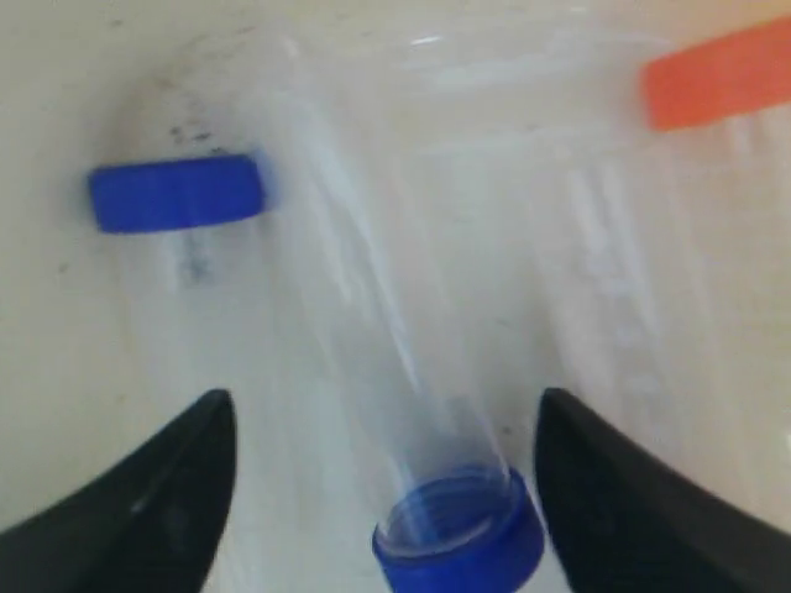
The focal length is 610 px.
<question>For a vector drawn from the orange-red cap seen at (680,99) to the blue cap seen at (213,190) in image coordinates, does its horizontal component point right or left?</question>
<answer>left</answer>
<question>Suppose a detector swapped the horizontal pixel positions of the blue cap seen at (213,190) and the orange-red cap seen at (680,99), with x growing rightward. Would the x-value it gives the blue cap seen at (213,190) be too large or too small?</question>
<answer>too large</answer>
